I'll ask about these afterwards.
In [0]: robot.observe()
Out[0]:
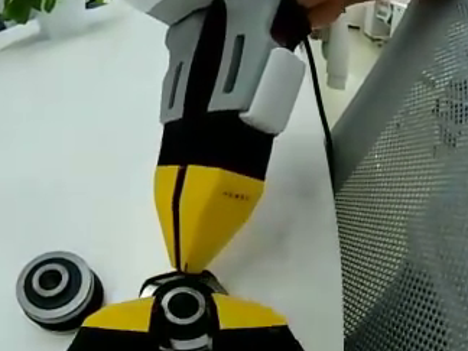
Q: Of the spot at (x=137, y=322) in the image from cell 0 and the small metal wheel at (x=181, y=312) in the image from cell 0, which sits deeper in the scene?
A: small metal wheel at (x=181, y=312) in the image from cell 0
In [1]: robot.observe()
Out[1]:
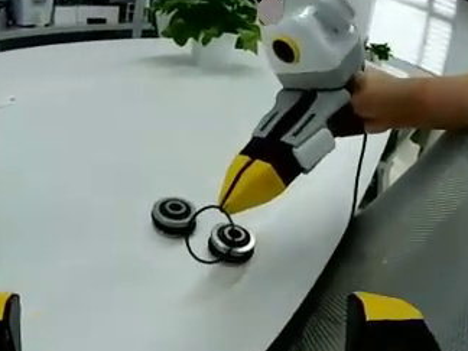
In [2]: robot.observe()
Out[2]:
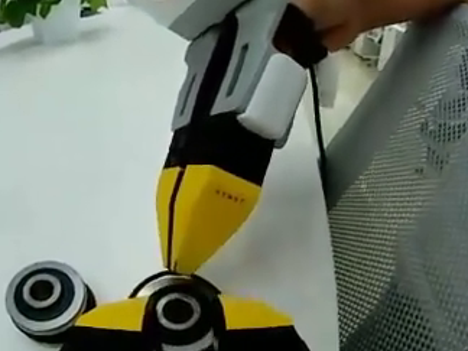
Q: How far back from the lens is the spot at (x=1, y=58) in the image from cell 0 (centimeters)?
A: 52.2
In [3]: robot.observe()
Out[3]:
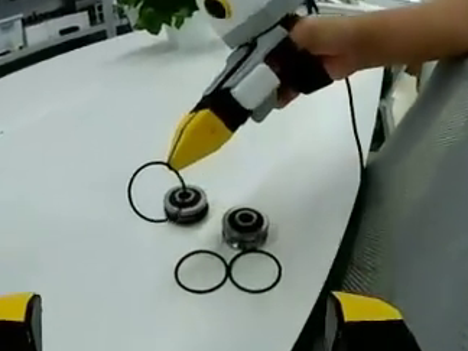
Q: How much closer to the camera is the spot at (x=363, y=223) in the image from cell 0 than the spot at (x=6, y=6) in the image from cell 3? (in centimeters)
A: 158.4
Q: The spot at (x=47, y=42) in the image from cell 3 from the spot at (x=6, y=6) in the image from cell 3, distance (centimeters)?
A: 66.4
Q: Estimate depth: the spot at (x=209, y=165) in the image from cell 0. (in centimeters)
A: 11.7
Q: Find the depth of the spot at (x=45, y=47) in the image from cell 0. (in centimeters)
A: 57.0
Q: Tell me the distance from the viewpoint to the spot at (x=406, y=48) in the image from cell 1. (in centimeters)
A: 470.2
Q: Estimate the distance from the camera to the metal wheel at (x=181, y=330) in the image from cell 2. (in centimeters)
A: 11.5
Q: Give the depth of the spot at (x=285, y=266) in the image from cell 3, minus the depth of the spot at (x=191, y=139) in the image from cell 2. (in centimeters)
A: 10.3
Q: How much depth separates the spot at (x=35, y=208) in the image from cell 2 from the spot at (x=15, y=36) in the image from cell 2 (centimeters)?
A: 60.7
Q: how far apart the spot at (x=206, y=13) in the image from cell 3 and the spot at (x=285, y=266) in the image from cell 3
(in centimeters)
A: 22.8
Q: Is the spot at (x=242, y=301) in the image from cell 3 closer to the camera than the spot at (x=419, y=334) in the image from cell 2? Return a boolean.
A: False
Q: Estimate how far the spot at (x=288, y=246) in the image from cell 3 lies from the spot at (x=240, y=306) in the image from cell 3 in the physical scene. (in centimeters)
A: 7.4
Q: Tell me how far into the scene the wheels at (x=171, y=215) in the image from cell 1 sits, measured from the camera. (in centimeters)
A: 28.1
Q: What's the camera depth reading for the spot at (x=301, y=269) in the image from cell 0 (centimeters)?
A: 16.7
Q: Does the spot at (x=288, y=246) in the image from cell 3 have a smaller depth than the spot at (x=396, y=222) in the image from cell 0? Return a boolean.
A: False
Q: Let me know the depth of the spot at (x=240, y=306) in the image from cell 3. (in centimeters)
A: 21.7
